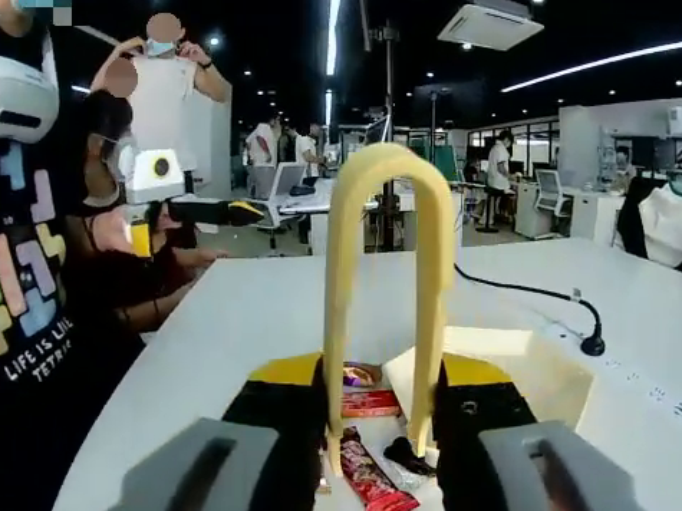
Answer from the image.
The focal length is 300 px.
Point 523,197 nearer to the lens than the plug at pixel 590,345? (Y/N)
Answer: N
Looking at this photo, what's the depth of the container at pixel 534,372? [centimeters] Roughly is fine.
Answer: 28
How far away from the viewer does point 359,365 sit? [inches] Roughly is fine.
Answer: 12
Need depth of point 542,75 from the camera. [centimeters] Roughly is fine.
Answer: 314
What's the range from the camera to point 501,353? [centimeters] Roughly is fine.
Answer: 32
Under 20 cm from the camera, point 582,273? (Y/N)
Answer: N
